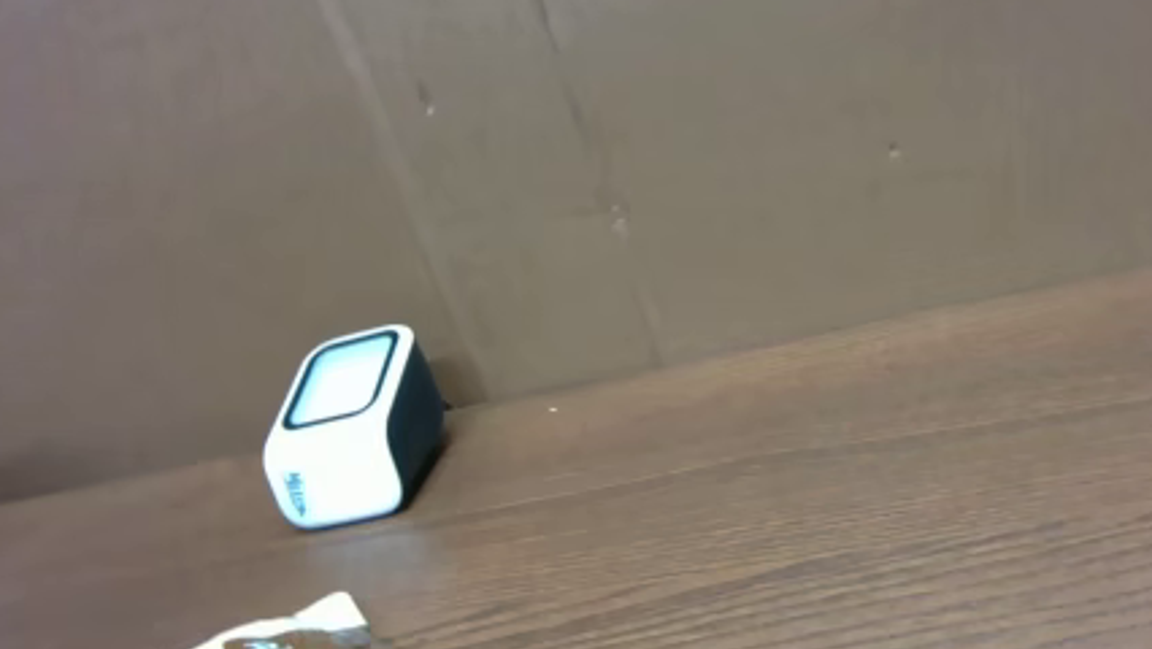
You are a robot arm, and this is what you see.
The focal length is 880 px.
If the fingers spread to 8 centimeters, is the white barcode scanner too wide for them?
1) Yes
2) No
1
To get the white barcode scanner to the horizontal middle of the wrist-camera image, which way does it need to be moved sideways?
1) left
2) right
2
